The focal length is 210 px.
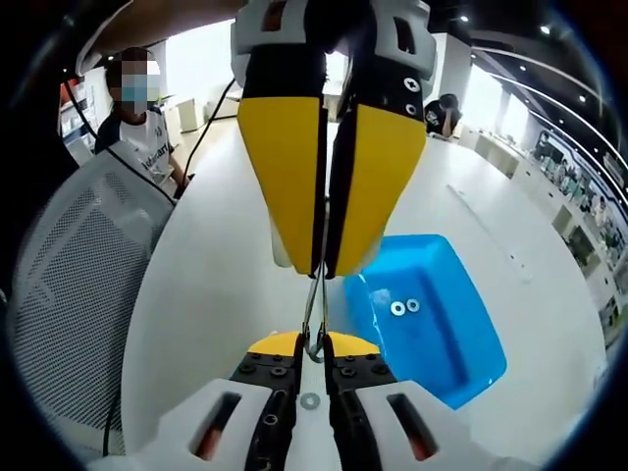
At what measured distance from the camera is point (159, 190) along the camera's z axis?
0.26 meters

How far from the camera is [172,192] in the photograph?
0.72m

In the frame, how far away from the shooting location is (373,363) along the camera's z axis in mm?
73

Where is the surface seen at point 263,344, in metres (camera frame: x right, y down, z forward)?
(-0.025, 0.049, 0.086)

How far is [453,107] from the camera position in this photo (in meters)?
1.40

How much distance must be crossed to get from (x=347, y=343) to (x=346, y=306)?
0.359 ft

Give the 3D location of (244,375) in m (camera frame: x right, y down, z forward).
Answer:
(-0.027, 0.051, 0.063)

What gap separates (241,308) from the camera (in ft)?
0.61

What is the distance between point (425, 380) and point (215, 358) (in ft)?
0.63

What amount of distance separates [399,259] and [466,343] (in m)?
0.12

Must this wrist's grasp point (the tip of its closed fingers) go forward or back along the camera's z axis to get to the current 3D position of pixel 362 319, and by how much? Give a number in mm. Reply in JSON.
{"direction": "forward", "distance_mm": 35}

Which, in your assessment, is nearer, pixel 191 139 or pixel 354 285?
pixel 354 285

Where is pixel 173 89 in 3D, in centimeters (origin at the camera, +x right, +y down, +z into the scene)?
(-286.5, -302.7, 256.8)

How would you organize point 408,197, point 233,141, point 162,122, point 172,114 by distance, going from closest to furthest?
point 408,197 < point 233,141 < point 162,122 < point 172,114

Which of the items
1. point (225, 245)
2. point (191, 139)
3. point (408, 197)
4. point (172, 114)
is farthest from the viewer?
point (191, 139)

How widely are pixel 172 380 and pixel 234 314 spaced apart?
9.6cm

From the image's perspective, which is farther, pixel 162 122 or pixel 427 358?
pixel 162 122

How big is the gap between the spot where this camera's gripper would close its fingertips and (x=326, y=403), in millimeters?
71

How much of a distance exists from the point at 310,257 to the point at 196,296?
0.626 ft

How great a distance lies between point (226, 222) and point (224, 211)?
2.8cm

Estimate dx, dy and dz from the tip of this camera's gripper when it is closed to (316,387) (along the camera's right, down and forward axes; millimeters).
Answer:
(-4, 59, 15)

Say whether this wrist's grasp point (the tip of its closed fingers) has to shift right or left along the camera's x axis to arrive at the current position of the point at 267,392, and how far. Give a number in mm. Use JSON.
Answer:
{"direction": "left", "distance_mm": 20}

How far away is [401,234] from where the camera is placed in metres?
0.28

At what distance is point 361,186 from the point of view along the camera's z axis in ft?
0.16

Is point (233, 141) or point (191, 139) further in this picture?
point (191, 139)

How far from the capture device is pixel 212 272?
21.3cm

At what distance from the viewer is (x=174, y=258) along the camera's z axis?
21.9cm
